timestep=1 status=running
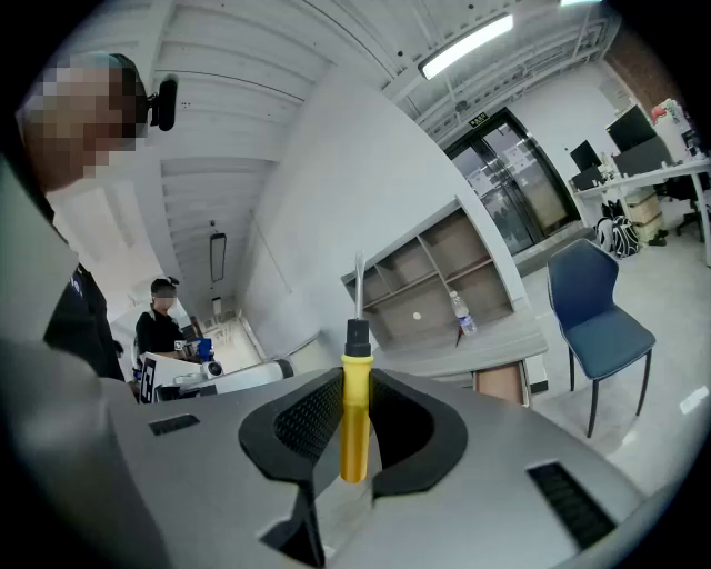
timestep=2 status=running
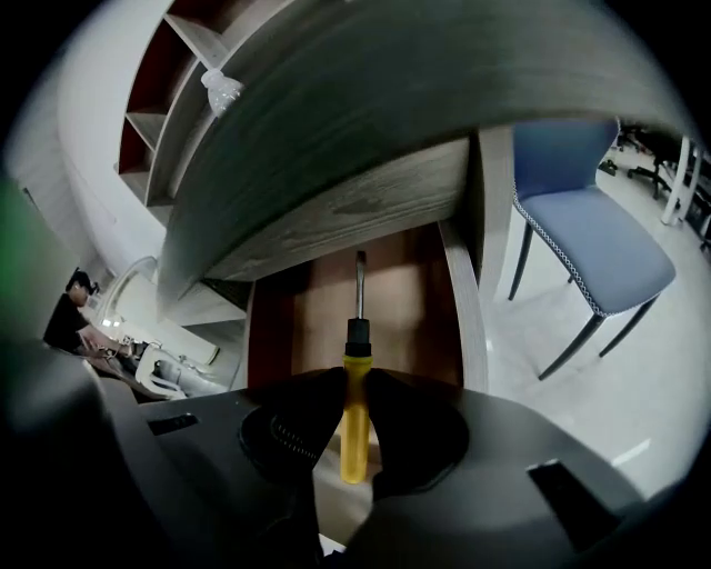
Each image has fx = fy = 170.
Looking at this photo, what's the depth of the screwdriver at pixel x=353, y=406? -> 0.10m.
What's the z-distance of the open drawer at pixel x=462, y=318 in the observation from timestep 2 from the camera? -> 0.06m.
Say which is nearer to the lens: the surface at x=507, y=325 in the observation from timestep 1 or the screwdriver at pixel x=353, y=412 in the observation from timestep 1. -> The screwdriver at pixel x=353, y=412 in the observation from timestep 1.
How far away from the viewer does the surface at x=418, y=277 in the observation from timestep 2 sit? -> 0.12m.
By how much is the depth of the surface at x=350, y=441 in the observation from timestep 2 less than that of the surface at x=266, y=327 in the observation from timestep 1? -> 2.66m.
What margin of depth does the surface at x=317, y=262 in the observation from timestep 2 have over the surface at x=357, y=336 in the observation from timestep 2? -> 0.09m.
